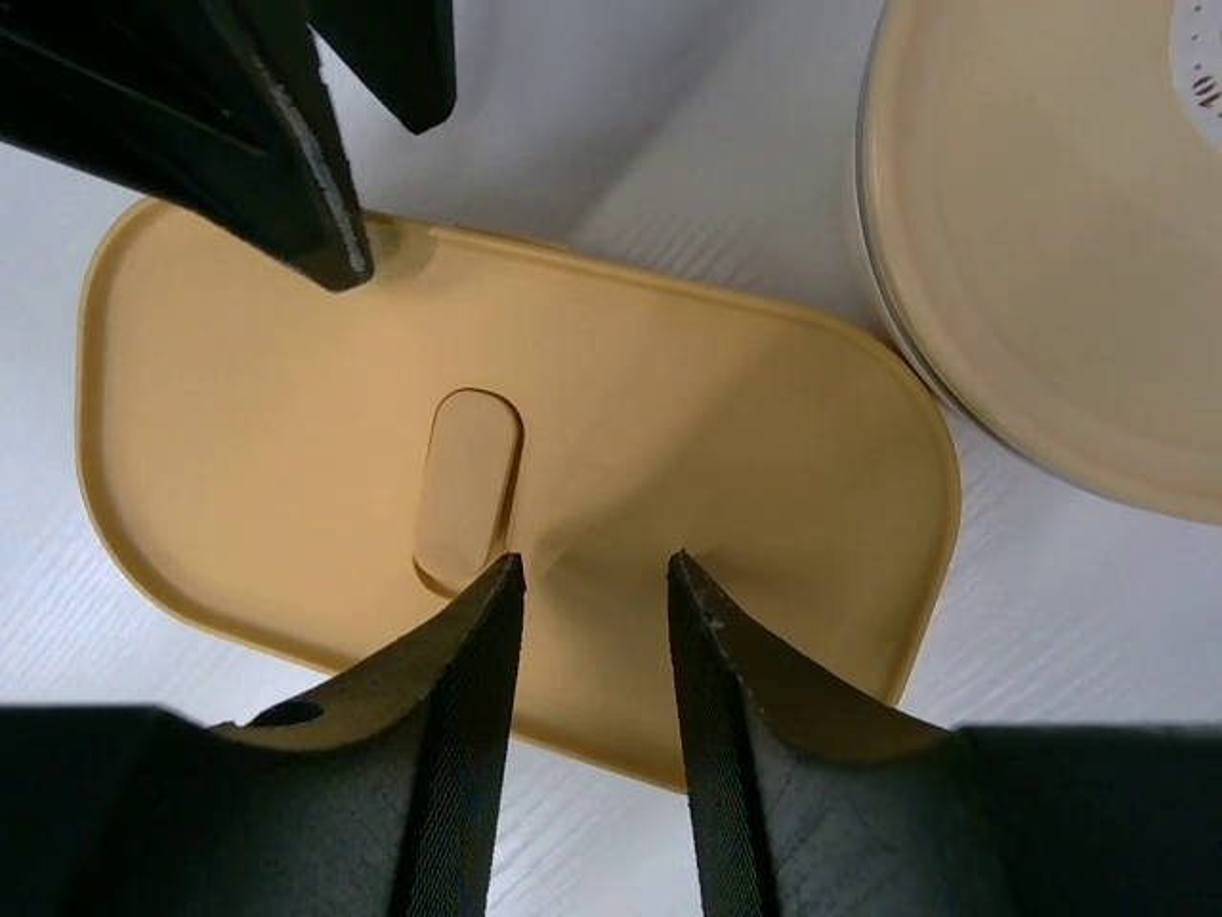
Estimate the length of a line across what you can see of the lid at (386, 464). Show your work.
True span ~ 18.9 cm
Endpoints: (78, 391), (935, 594)
Apparent span = sqrt((935 - 78)**2 + (594 - 391)**2) = 881 px
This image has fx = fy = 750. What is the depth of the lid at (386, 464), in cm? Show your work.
Distance = focal length * true span / apparent span = 750 * 18.9 / 881 = 16.1 cm
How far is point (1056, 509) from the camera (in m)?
0.173
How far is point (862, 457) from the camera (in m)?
0.137
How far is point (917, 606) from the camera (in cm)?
14.1
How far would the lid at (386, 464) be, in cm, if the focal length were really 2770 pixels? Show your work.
Distance = focal length * true span / apparent span = 2770 * 18.9 / 881 = 59.4 cm
